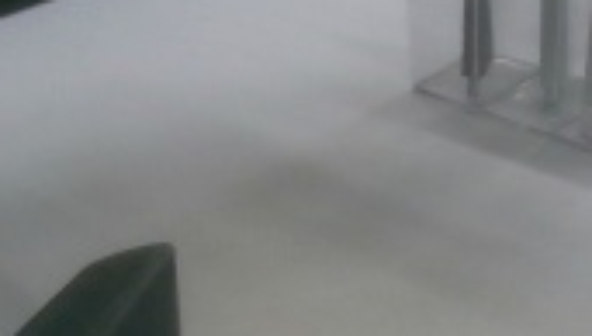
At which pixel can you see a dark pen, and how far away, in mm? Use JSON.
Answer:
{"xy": [479, 5], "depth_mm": 320}

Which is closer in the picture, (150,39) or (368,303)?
(368,303)

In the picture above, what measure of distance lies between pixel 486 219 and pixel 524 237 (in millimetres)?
17

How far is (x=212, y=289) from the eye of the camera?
261 millimetres

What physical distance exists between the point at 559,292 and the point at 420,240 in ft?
0.18

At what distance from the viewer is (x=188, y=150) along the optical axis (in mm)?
350

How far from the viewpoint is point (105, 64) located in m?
0.45

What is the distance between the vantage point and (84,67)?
0.45 meters

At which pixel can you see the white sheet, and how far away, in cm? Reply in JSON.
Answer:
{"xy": [323, 254], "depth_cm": 27.1}

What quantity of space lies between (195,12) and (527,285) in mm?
333

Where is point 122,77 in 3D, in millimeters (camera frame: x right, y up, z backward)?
(-94, 48, -430)

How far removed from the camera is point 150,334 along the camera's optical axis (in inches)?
3.46

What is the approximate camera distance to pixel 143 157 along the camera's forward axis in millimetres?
348

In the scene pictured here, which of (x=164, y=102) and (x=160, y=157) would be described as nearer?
(x=160, y=157)

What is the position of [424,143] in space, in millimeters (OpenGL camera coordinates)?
(57, 10, -331)

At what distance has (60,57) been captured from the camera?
0.47 meters

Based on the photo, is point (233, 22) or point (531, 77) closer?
point (531, 77)

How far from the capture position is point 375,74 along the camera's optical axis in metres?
0.40

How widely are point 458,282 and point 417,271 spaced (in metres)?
0.01
